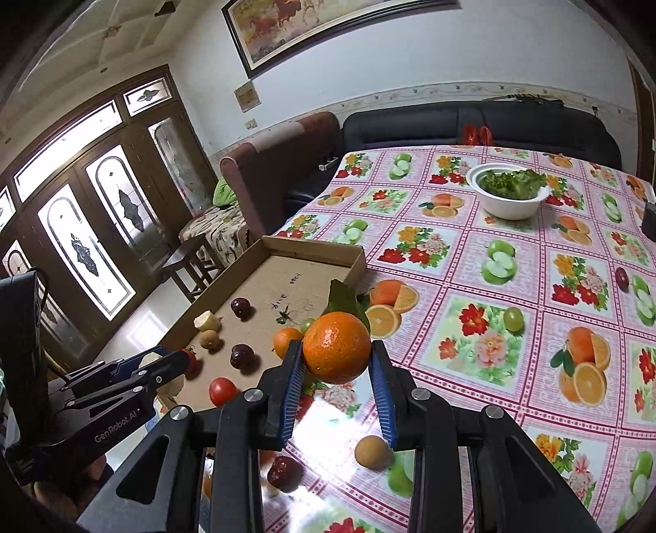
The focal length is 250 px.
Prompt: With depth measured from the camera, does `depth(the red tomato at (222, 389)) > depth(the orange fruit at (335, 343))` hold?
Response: yes

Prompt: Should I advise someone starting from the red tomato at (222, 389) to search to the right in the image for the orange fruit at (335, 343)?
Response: yes

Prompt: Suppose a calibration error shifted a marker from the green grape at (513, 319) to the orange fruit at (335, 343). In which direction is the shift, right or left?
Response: left

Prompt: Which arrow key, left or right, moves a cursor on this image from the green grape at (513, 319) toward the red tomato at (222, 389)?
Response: left

